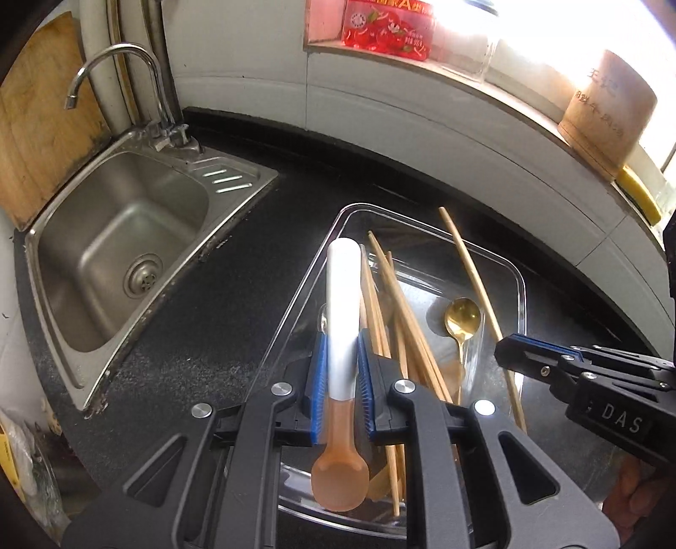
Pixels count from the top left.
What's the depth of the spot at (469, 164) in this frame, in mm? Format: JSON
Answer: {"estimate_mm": 259}
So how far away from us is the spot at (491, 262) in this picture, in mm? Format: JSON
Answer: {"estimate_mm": 238}
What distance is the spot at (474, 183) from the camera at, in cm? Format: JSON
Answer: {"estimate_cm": 27.3}
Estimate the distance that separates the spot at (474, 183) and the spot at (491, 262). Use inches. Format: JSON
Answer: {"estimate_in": 4.2}
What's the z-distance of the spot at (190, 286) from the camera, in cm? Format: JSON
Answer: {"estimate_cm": 23.8}
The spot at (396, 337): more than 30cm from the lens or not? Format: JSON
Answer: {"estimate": false}
